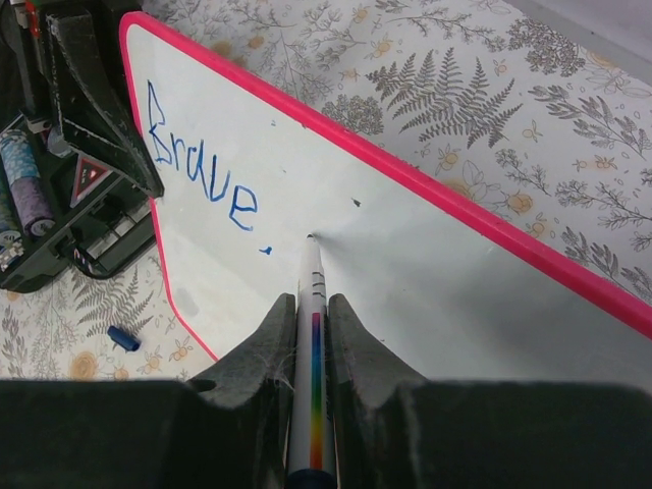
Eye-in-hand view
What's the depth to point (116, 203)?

49 centimeters

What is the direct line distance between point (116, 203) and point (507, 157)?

41 centimeters

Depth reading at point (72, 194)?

50 centimeters

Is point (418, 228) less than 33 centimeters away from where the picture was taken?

Yes

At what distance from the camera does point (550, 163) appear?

37 centimeters

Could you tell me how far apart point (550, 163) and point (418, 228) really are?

27 centimeters

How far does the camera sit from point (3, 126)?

59 centimeters

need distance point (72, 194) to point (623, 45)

57 centimeters

